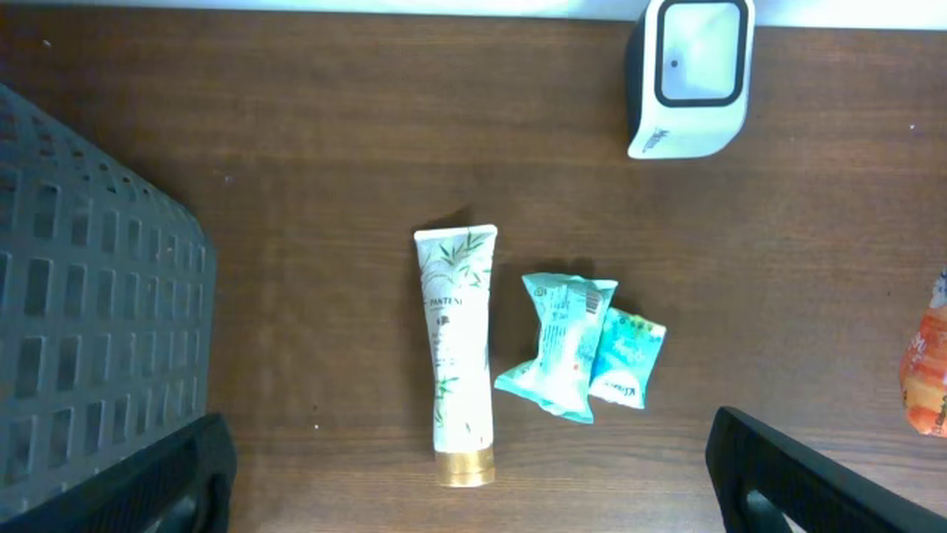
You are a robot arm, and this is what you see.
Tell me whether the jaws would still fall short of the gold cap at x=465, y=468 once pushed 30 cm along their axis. No.
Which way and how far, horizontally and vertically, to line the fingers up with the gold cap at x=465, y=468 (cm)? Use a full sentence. Lining the jaws up with the gold cap at x=465, y=468 requires a translation of 0.7 cm left and 23.6 cm down.
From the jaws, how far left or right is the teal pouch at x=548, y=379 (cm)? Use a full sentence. The horizontal offset in the image from the tool tip to the teal pouch at x=548, y=379 is 5.8 cm right.
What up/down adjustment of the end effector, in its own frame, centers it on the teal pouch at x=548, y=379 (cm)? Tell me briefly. Move 17.7 cm down.
